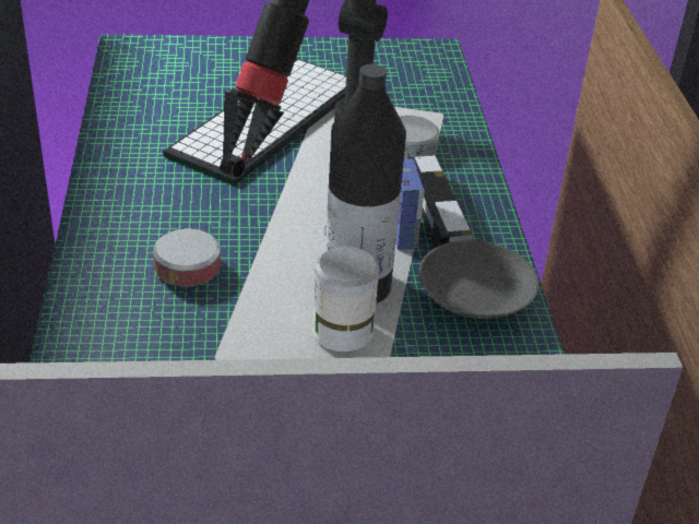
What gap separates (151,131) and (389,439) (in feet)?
2.704

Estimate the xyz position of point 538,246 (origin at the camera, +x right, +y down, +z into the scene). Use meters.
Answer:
(0.469, -0.039, 2.716)

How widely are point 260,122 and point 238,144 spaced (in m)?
0.314

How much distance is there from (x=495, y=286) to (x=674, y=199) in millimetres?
384

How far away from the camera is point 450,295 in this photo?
1409 mm

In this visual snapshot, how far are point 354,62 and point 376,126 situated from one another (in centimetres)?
43.3

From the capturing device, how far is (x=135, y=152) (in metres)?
1.639

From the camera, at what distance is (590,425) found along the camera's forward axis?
41.05 inches

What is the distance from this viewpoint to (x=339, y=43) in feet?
6.399

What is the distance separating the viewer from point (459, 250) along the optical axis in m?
1.455

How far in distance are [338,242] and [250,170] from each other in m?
0.318

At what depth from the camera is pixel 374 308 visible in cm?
130.1

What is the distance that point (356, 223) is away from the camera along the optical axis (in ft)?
4.287

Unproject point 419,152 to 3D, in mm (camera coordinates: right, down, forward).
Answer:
(106, -165, 1645)

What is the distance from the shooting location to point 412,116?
1695mm

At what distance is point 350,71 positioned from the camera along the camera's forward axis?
1.659 m

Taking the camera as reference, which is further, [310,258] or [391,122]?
[310,258]

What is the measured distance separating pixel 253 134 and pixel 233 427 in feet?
1.482

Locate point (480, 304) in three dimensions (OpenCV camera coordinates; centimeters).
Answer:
(16.6, 5.4, 139.8)
